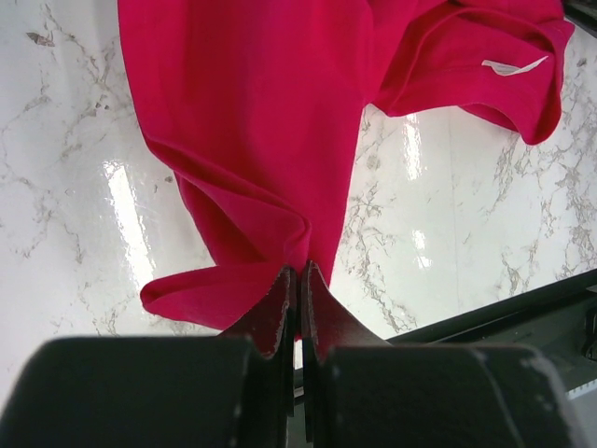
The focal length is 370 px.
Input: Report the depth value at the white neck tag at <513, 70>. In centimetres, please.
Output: around 28.0cm
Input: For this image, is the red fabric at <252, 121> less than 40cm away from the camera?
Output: yes
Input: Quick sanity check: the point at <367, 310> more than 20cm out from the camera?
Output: yes
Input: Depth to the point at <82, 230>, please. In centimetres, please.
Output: around 25.0cm
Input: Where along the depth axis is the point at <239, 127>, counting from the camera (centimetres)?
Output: around 20.8cm
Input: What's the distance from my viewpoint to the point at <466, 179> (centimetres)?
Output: around 34.0cm
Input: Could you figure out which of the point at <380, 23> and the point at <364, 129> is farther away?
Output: the point at <364, 129>
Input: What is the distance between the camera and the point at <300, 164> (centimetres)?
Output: around 20.9cm
